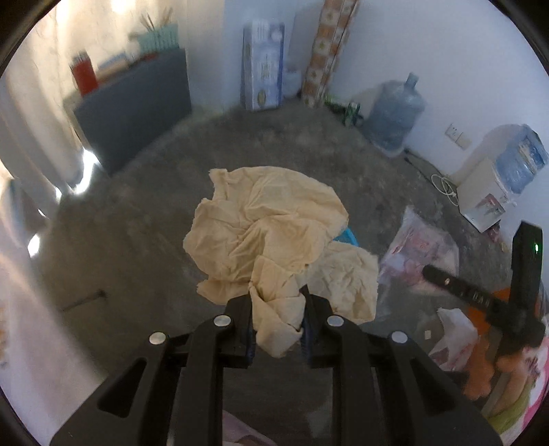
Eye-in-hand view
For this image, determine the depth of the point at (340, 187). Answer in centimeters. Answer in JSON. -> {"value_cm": 80}
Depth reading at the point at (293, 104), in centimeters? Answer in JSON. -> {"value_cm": 108}
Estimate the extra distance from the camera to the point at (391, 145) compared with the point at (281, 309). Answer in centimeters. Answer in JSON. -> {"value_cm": 87}
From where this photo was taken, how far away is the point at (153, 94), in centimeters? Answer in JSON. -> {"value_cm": 65}
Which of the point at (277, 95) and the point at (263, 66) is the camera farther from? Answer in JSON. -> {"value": "point at (277, 95)"}
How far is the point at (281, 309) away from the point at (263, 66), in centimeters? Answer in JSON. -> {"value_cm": 110}
